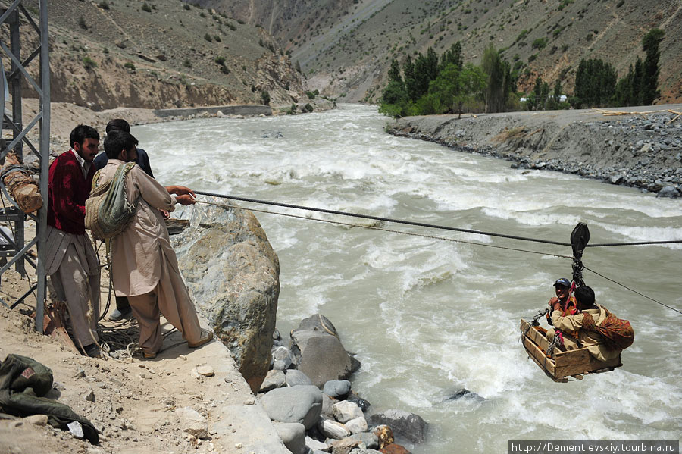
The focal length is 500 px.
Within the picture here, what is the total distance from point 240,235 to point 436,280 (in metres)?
4.93

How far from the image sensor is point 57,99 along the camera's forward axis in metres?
35.0

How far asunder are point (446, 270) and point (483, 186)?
758 centimetres

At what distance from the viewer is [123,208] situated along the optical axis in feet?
10.9

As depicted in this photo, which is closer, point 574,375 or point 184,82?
point 574,375

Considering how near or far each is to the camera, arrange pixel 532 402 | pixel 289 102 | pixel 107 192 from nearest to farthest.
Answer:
pixel 107 192
pixel 532 402
pixel 289 102

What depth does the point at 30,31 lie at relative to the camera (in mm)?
37750

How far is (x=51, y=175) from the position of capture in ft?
11.9

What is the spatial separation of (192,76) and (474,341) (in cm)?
4785

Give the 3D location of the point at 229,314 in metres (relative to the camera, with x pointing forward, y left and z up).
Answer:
(4.71, 1.06, -0.82)

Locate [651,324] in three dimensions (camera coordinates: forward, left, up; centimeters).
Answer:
(769, -479, -151)

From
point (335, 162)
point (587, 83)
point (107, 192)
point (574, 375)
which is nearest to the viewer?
point (107, 192)

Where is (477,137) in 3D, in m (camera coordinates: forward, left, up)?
(25.14, -6.87, 4.52)

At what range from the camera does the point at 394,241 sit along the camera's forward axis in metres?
11.3

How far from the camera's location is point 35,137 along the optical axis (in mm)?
19656

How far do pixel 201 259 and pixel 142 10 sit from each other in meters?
58.7

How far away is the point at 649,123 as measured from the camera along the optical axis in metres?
18.0

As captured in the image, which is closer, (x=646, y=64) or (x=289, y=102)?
(x=646, y=64)

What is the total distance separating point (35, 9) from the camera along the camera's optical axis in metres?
42.0

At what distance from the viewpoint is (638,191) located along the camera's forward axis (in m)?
15.2

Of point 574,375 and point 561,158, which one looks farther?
point 561,158

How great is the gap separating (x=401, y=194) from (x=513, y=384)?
9509 millimetres

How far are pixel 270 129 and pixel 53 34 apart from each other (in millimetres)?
21778
